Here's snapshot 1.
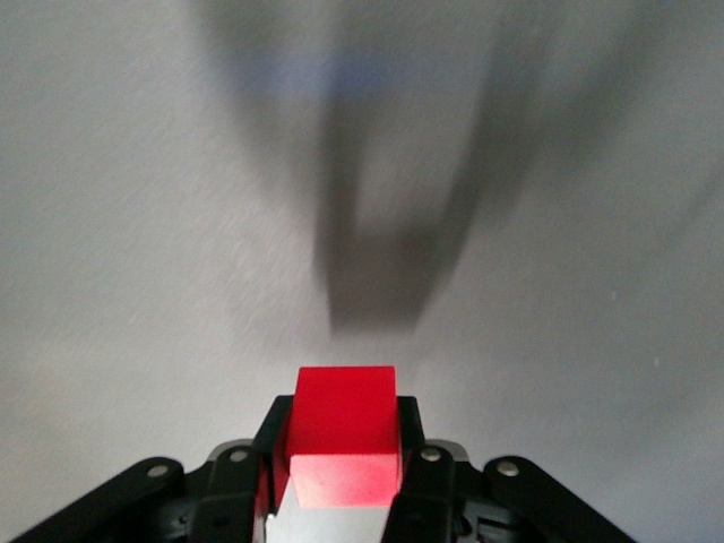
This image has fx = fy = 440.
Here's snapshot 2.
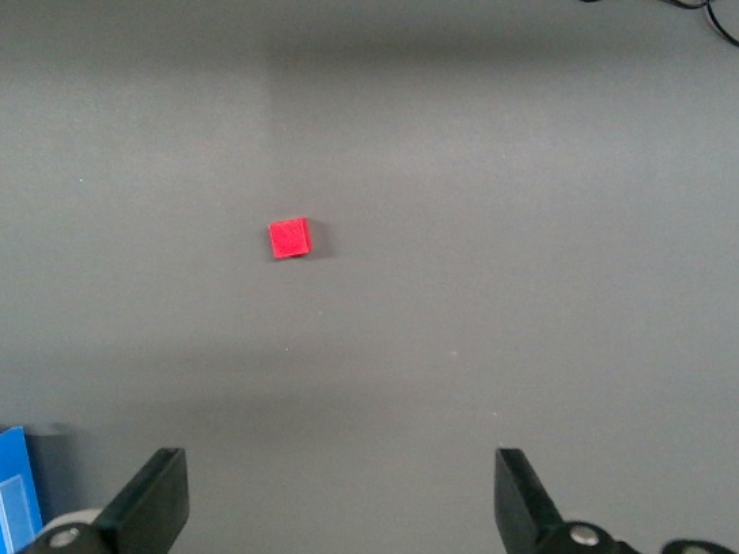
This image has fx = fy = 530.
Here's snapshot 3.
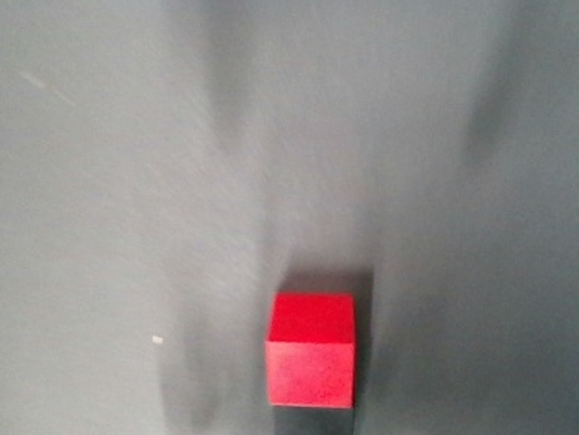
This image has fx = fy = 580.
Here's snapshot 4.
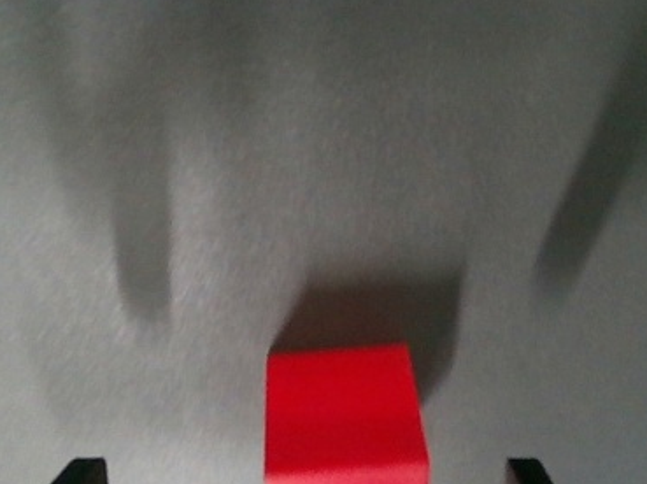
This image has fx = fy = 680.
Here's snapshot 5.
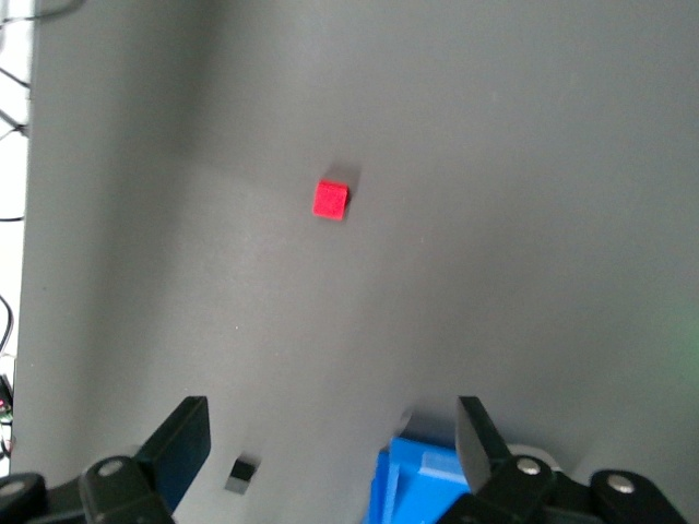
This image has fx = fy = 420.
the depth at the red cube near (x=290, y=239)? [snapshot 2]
0.547m.
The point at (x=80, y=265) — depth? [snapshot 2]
0.590m.
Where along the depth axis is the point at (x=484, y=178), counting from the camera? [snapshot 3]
0.216m.
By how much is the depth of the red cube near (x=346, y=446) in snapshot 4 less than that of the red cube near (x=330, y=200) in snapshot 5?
0.351m.
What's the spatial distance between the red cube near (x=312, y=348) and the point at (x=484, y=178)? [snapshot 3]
0.088m.
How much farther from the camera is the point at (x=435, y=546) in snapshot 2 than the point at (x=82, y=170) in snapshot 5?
0.106m.
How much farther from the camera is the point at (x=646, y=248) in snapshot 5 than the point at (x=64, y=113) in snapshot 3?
0.331m.
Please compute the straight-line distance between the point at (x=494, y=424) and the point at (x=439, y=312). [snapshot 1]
0.096m.
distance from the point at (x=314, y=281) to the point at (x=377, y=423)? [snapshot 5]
0.267m.
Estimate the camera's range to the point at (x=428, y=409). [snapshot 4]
0.186m.
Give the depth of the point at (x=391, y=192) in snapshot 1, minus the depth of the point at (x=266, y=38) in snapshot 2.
-0.397m.
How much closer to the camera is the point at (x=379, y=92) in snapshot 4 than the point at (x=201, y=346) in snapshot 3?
0.136m.
